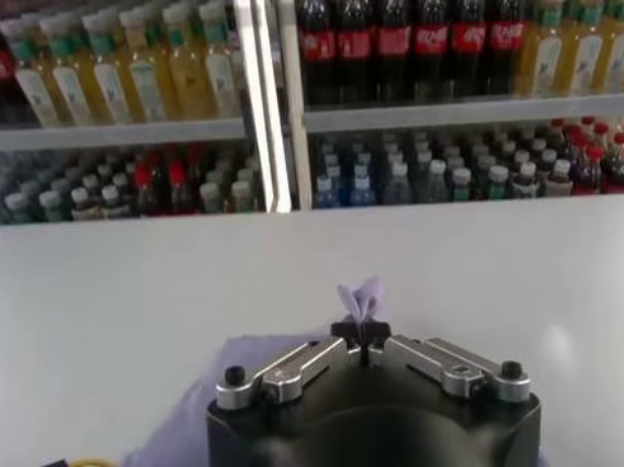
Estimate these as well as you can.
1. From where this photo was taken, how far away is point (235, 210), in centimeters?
Roughly 95.8 centimeters.
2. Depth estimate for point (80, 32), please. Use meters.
About 0.852 meters from the camera.
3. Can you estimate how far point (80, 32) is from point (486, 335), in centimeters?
They're about 93.9 centimeters apart.
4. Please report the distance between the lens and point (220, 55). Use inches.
It's 31.7 inches away.
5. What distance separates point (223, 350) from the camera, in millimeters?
Point (223, 350) sits about 236 millimeters away.
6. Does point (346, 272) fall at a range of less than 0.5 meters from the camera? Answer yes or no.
Yes.
